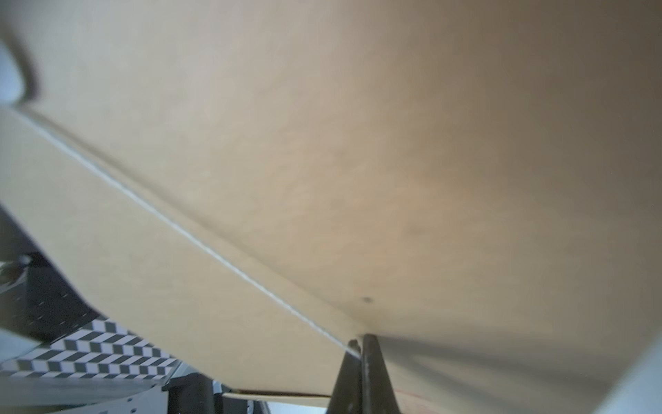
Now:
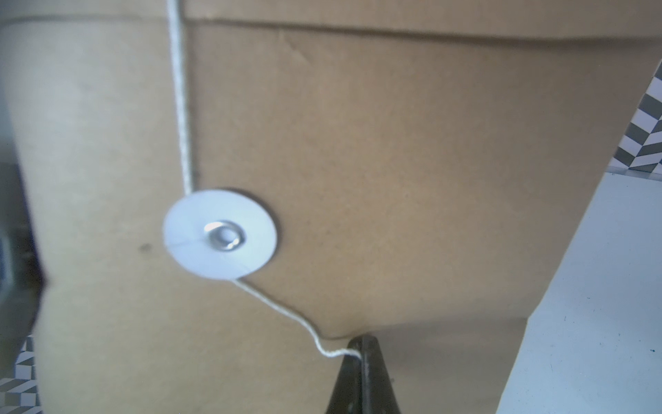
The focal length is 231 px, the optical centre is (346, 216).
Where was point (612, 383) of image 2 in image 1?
out of view
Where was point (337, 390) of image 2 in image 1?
on the gripper
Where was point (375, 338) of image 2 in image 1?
on the gripper
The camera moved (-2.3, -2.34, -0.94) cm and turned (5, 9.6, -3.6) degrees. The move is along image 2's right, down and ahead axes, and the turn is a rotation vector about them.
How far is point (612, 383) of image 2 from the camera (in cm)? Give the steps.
In image 1: out of view, so can't triangulate
Depth ≈ 24.4 cm
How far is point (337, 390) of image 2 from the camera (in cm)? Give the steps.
In image 1: it moves with the camera, so can't triangulate
Depth ≈ 6.7 cm
